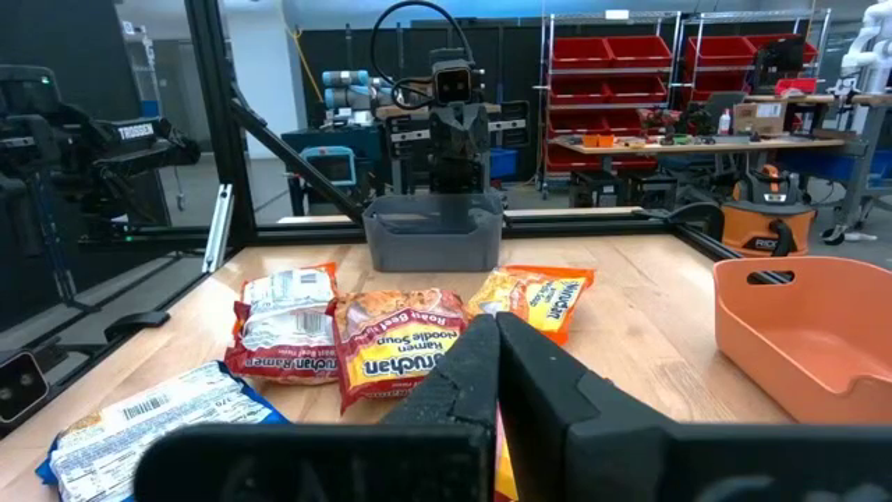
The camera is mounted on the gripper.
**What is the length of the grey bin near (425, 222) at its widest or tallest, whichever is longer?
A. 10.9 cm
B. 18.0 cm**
B

